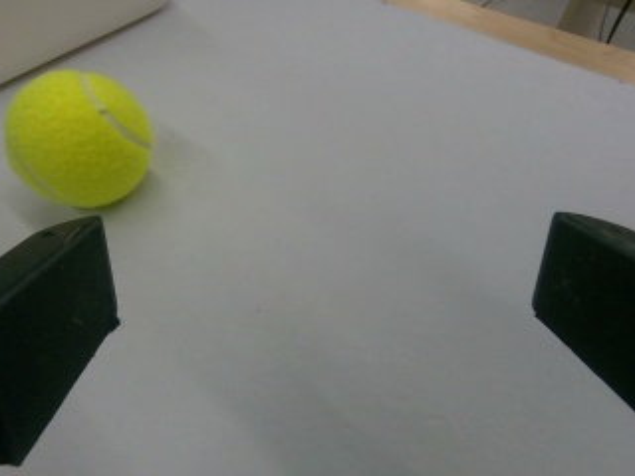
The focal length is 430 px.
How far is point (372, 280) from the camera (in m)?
0.20
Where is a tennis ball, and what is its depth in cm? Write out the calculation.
Position in the image: (78, 137)
Opposite edges: (67, 203), (87, 73)
Apparent size = sqrt((87 - 67)**2 + (203 - 73)**2) = 132 px
Actual size ~ 6.1 cm
Depth = focal length * actual size / apparent size = 430 * 6.1 / 132 = 19.9 cm
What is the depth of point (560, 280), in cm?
8.3
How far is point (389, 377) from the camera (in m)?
0.17
